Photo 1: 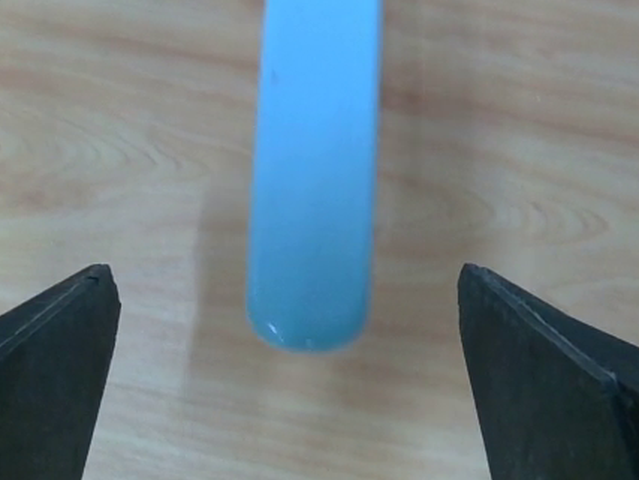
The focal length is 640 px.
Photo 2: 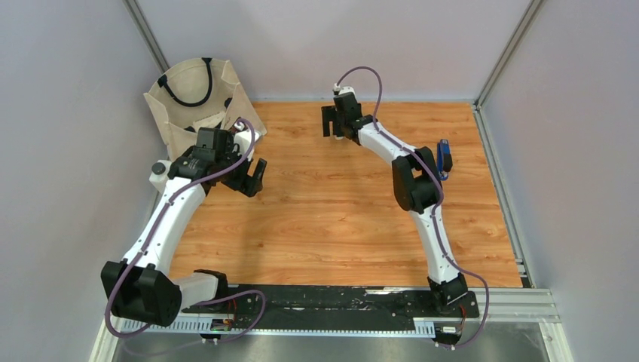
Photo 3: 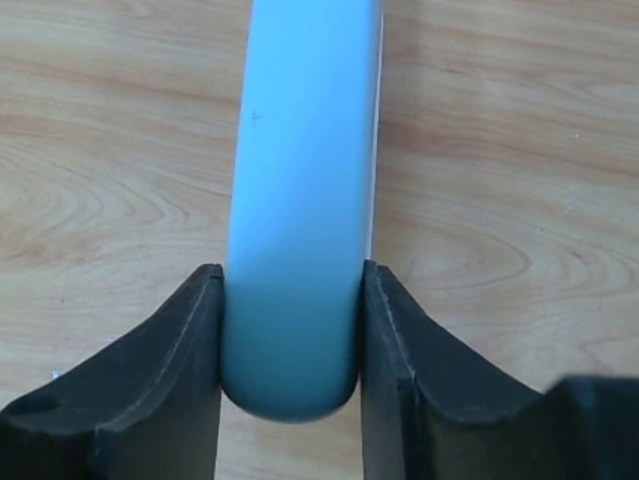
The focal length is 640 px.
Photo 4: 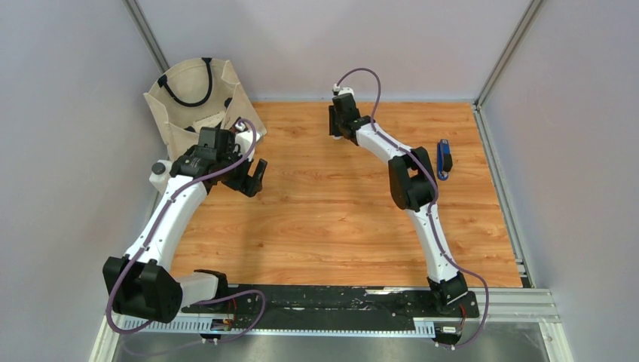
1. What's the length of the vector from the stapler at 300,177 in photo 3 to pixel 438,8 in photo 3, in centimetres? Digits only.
7.5
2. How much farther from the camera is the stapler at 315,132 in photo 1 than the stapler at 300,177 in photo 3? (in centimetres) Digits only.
2.1
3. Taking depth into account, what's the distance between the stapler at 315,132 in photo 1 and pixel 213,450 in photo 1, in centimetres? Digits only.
10.4
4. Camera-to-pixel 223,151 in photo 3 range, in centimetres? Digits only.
17.7
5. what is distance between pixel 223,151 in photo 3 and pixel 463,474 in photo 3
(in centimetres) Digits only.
13.2
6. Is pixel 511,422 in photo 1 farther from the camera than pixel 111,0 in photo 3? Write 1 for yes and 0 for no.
0
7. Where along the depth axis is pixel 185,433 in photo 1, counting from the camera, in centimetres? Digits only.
19.4
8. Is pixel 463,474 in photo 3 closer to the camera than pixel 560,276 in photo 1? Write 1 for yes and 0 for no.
1
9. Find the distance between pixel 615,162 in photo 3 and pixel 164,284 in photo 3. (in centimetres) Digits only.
12.6
